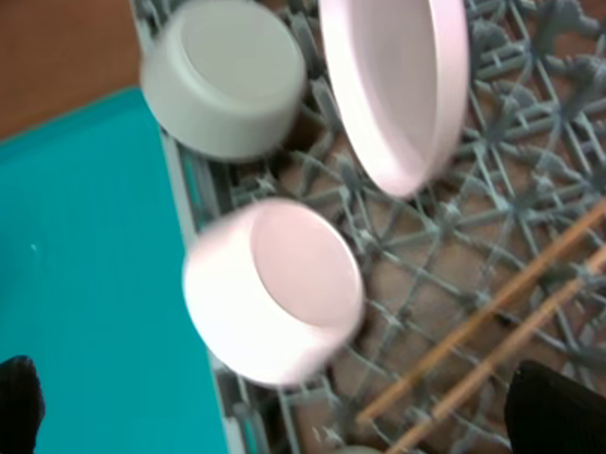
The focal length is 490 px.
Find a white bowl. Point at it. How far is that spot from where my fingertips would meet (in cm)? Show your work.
Where the fingertips would meet: at (270, 384), depth: about 9.5 cm
White bowl: at (228, 72), depth: about 31.7 cm
Forward = object depth - fingertip depth = 31.7 - 9.5 = 22.2 cm
Right of the fingertips: about -2.8 cm
Down from the fingertips: about -12.2 cm
Total distance = sqrt(forward^2 + right^2 + down^2) = sqrt(22.2^2 + (-2.8)^2 + (-12.2)^2) = 25.5 cm
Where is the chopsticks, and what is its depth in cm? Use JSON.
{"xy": [533, 325], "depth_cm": 32.0}
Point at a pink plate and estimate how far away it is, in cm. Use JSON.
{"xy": [398, 60], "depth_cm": 30.1}
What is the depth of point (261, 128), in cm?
33.1
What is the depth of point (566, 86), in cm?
35.8
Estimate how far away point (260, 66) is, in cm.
32.7
